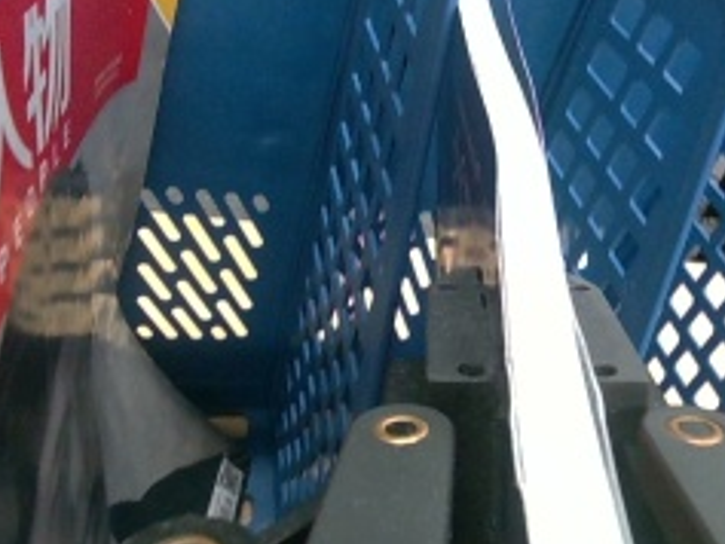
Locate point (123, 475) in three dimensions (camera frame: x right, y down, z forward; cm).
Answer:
(-8.7, 7.5, 25.5)

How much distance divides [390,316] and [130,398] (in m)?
0.141

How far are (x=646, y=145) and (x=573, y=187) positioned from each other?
0.042 m

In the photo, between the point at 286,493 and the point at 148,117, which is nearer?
the point at 148,117

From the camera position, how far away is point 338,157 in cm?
23.6

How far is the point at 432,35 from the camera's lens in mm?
144

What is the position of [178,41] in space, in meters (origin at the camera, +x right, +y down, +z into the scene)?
(-0.058, -0.074, 0.223)

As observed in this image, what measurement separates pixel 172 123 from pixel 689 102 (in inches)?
6.72

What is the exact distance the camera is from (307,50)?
232mm

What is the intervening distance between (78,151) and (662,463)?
0.502ft

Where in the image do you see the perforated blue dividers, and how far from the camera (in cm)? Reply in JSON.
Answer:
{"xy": [313, 181], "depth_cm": 26.8}

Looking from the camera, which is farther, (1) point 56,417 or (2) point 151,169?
(2) point 151,169

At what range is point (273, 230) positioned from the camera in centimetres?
28.5

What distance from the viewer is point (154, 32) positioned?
20.5 cm

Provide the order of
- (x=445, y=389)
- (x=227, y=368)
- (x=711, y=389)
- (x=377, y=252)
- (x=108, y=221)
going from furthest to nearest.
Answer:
(x=227, y=368) → (x=711, y=389) → (x=108, y=221) → (x=377, y=252) → (x=445, y=389)

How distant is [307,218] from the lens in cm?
27.9

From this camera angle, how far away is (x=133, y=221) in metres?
0.251

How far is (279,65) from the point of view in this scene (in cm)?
23.4
